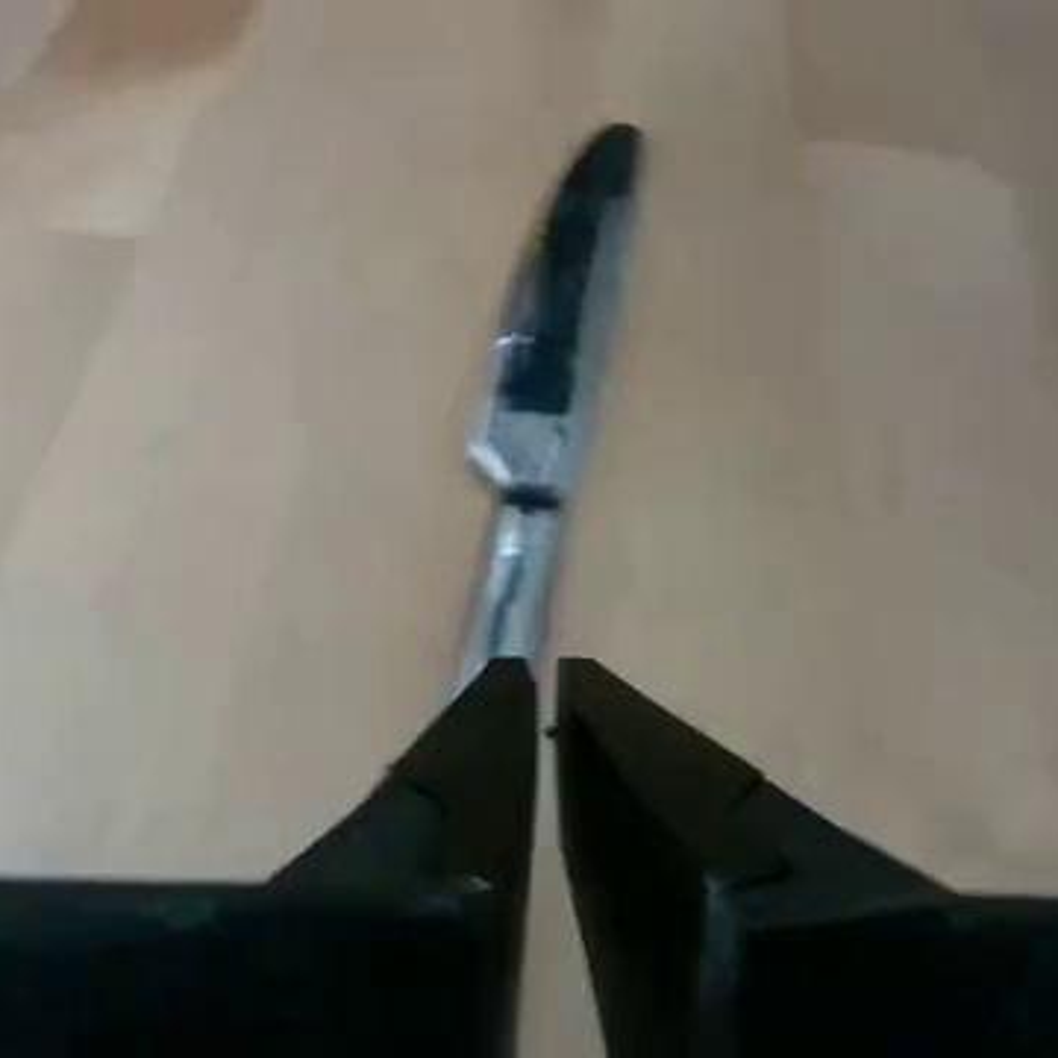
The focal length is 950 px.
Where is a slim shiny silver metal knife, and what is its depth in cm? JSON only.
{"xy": [530, 430], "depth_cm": 17.4}
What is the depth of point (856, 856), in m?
0.06
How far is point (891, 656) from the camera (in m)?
0.15
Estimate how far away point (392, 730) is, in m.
0.14
